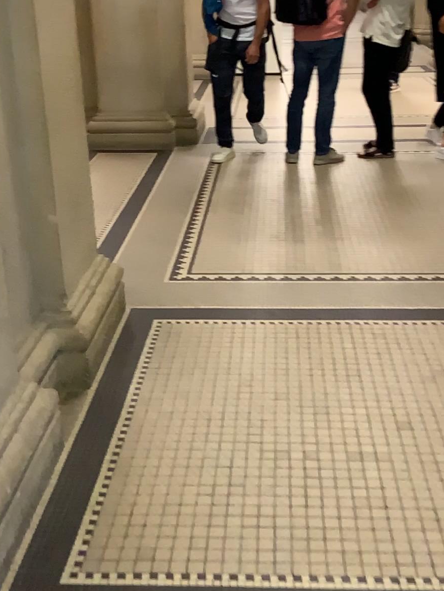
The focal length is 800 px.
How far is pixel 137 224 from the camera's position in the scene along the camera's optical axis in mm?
4547

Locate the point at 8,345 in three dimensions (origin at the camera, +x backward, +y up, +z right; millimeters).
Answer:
(-2371, -146, -624)

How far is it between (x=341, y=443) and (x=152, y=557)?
0.75m

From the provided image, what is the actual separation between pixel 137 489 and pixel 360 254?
6.92 ft

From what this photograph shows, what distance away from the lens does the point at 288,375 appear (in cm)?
299

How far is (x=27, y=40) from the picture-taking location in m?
2.57

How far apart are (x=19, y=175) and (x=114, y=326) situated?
0.91 m

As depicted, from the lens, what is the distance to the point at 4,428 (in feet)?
7.24

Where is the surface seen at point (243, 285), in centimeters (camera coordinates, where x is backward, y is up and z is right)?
(-378, 5, 10)

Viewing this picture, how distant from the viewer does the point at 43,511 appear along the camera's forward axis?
7.54ft

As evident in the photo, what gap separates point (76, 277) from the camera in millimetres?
3146

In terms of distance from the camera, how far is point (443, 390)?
9.36 ft

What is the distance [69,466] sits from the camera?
2.50 m

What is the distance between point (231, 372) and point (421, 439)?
77 centimetres

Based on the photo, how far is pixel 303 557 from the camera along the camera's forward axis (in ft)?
6.90

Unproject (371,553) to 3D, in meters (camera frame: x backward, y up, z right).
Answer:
(-2.11, -0.67, 0.39)
